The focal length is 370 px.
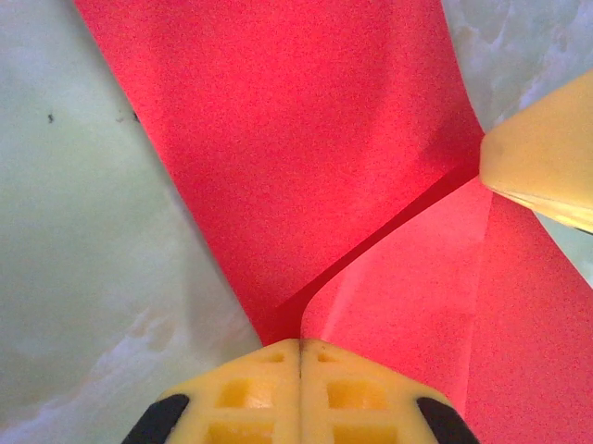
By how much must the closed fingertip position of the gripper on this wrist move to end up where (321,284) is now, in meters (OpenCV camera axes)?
(0.006, -0.013, 0.003)

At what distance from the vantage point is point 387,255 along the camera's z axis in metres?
0.11

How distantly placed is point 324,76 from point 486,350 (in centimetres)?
10.1

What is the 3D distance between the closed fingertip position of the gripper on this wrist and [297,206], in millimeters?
34

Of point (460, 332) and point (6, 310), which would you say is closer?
point (6, 310)

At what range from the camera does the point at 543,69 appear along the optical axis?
0.14 metres

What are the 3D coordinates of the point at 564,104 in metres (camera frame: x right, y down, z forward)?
(0.058, -0.025, 0.077)

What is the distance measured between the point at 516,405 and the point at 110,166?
146mm

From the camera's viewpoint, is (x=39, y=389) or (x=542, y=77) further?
(x=542, y=77)

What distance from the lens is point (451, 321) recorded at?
4.49 inches

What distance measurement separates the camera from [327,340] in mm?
98

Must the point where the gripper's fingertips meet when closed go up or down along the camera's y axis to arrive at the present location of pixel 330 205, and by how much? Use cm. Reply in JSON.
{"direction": "up", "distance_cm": 3.4}

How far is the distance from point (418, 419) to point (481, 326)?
74 mm

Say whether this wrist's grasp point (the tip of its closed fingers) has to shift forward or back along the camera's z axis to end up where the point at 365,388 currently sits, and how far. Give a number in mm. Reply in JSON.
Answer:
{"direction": "back", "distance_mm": 24}

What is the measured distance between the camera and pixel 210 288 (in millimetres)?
88

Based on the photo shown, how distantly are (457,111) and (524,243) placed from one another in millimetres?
51

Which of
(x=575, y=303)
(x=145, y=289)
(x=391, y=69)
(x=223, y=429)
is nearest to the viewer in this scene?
(x=223, y=429)

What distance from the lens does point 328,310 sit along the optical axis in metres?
0.10

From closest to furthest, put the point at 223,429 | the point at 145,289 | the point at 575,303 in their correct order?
the point at 223,429, the point at 145,289, the point at 575,303

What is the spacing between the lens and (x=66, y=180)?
7.8 centimetres

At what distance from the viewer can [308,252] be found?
97 mm

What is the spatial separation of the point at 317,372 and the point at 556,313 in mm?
107

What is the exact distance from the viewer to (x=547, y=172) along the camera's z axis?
0.08 m

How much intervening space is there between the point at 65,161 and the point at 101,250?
0.02 m

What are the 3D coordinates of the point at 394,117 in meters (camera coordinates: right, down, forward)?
(0.029, -0.031, 0.109)

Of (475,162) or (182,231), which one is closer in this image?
(182,231)

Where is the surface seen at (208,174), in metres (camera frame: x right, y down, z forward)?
(-0.022, -0.012, 0.089)
